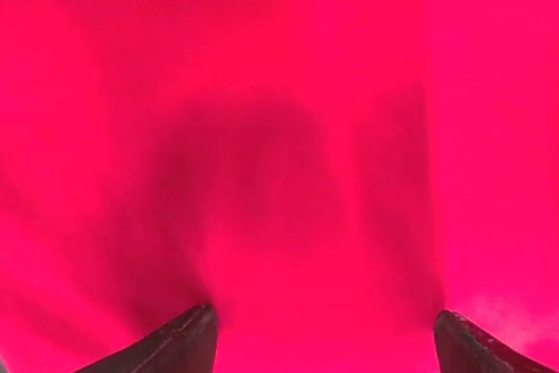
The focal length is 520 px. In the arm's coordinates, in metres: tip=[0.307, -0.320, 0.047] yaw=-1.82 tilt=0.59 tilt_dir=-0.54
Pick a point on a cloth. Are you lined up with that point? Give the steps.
Cloth: at (334, 137)
Spot straight below the gripper: (318, 309)
Error right in the picture ≈ 0.004 m
Error up in the picture ≈ 0.052 m
Picture right, in the arm's axes = (cos(yaw), sin(yaw)) = (cos(-1.82), sin(-1.82)) = (-0.247, -0.969)
Picture up, in the arm's axes = (-sin(yaw), cos(yaw)) = (0.969, -0.247)
Move = error right * picture right + error up * picture up = 0.004 * (-0.247, -0.969) + 0.052 * (0.969, -0.247) = (0.049, -0.017) m
New position = tip + move = (0.307, -0.320) + (0.049, -0.017) = (0.356, -0.337) m
Length of the move = sqrt(0.049^2 + (-0.017)^2) = 0.052 m
Lined up (within 0.02 m)? 0.052 >= 0.02, so no
